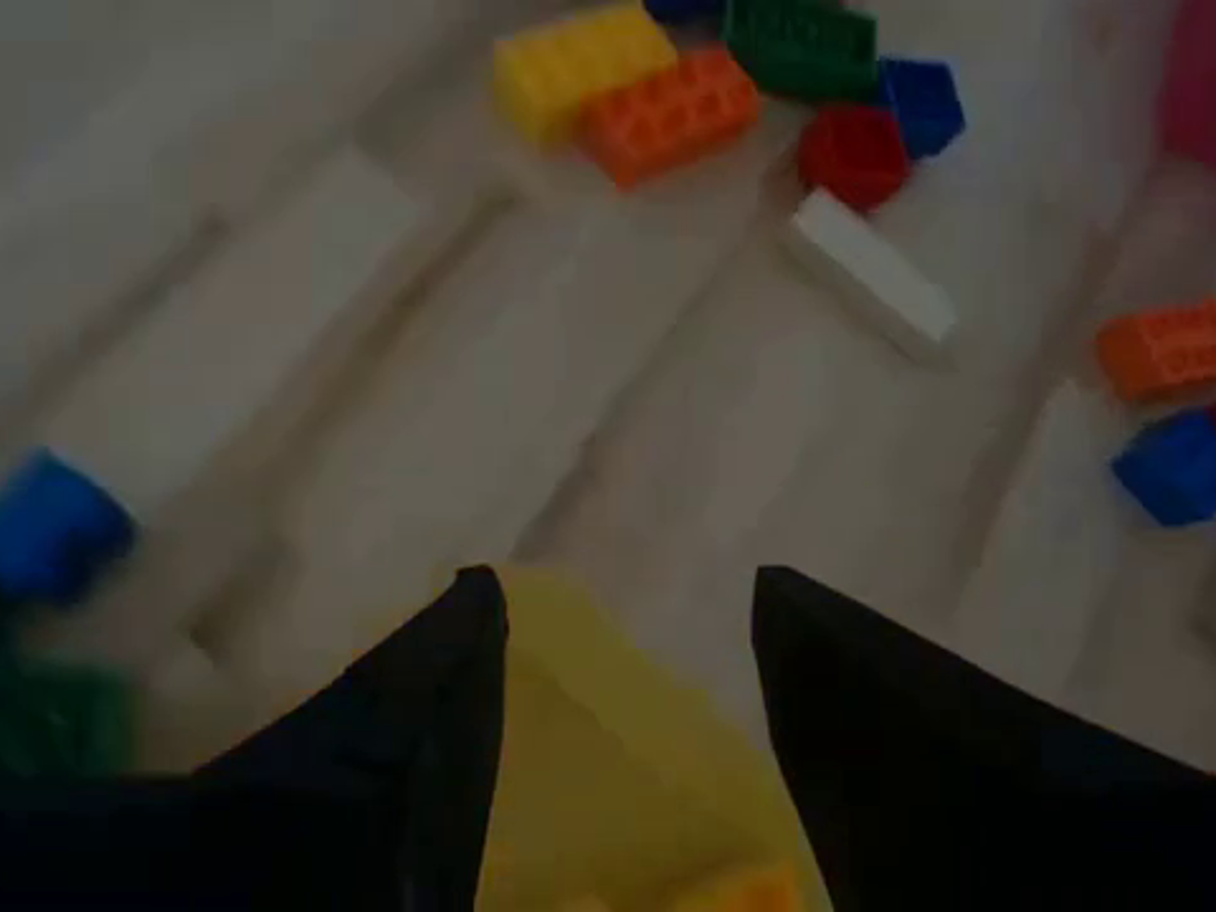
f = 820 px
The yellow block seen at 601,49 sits 12 inches from the camera.
